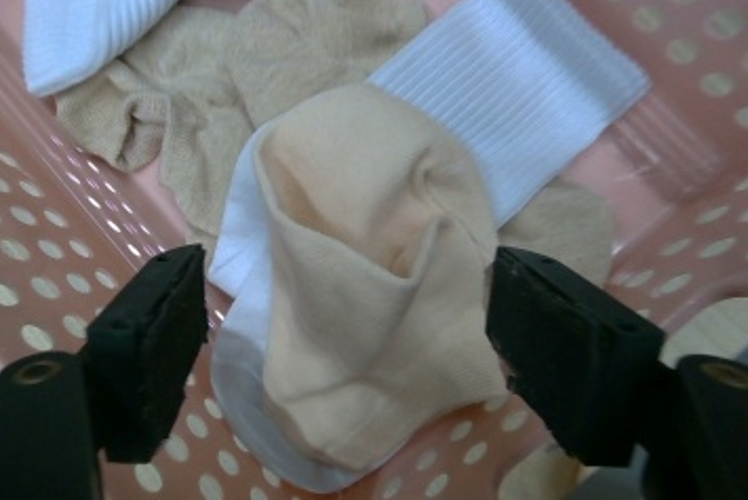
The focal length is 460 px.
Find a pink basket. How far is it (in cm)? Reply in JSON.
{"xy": [20, 228], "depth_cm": 14.6}
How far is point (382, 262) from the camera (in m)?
0.134
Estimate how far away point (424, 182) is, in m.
0.138
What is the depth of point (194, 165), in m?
0.168
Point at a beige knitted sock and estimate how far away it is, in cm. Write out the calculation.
Location: (384, 357)
Opposite edges: (367, 84), (388, 453)
Size in pixels = sqrt((388 - 367)**2 + (453 - 84)**2) = 370 px
Actual size ~ 11.9 cm
Distance = focal length * actual size / size in pixels = 460 * 11.9 / 370 = 14.8 cm
